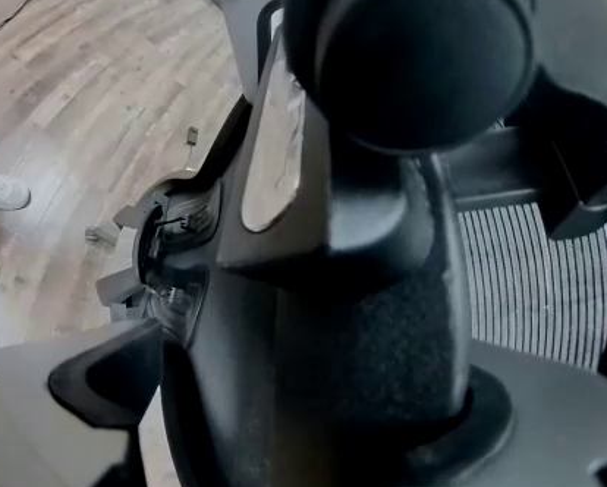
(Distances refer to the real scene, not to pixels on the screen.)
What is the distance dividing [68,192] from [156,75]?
0.762 m

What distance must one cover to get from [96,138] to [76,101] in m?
0.199

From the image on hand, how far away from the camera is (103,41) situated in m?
0.534

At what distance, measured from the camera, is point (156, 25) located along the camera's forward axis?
0.747m

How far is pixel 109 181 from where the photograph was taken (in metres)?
0.658

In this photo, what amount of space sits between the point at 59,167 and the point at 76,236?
0.924ft

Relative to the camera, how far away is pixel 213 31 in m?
1.092

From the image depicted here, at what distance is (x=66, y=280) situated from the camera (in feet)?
1.724

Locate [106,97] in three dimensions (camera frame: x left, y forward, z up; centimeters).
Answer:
(85.0, 60.7, 63.8)

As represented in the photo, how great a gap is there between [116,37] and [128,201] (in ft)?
3.001

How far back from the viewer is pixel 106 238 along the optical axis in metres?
0.656

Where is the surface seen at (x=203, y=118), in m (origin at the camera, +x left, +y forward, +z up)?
(0.543, 1.023, 0.698)

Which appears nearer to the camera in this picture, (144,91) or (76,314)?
(76,314)

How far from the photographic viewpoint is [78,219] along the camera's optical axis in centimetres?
56.5

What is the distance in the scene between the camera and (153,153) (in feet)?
2.656

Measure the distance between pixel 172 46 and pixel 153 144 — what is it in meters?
0.707

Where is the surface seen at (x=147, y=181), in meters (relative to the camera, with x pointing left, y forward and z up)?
(0.679, 0.791, 0.266)

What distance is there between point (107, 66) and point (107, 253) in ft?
2.924

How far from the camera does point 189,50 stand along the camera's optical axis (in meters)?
0.946
